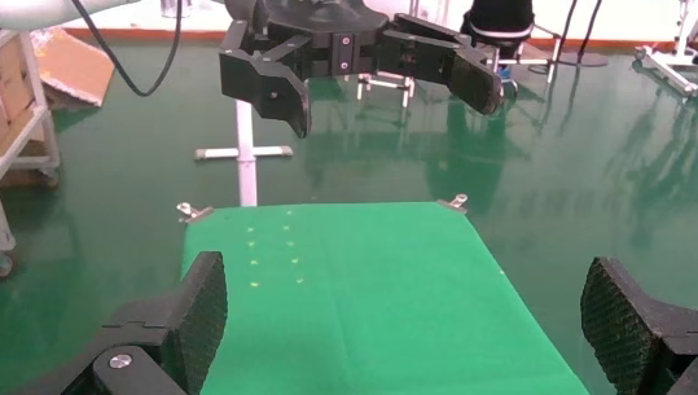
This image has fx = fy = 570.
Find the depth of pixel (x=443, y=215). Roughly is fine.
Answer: The range from the camera to pixel (x=443, y=215) is 4 feet.
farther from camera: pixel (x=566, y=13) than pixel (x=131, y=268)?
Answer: yes
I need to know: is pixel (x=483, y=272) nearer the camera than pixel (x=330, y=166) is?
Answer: yes
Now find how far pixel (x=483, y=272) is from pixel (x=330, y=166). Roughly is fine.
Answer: A string stretched from pixel (x=330, y=166) to pixel (x=483, y=272) would measure 7 feet.
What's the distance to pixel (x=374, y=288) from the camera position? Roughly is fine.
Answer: Pixel (x=374, y=288) sits 3 feet from the camera.
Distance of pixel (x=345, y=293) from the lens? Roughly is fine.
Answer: The distance between the lens and pixel (x=345, y=293) is 3 feet.
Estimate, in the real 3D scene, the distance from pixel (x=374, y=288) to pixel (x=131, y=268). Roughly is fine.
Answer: The real-world distance between pixel (x=374, y=288) and pixel (x=131, y=268) is approximately 5 feet.
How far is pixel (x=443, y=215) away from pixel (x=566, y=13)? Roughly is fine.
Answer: Measured point to point, pixel (x=443, y=215) and pixel (x=566, y=13) are 14 feet apart.
